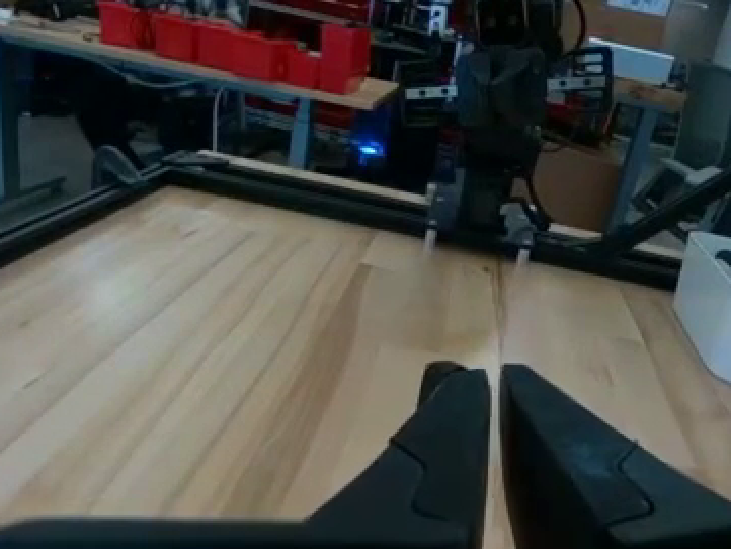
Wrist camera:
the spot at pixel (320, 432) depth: 396 mm
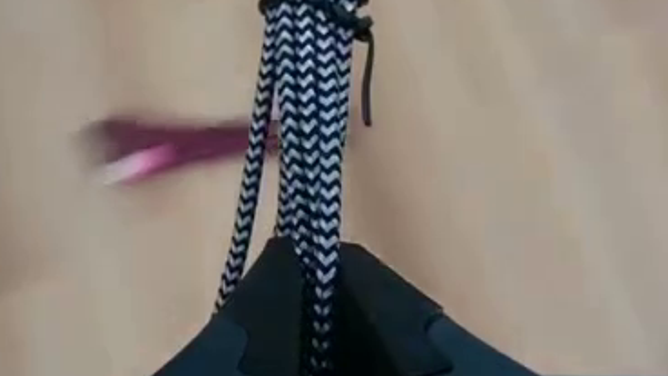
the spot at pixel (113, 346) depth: 374 mm
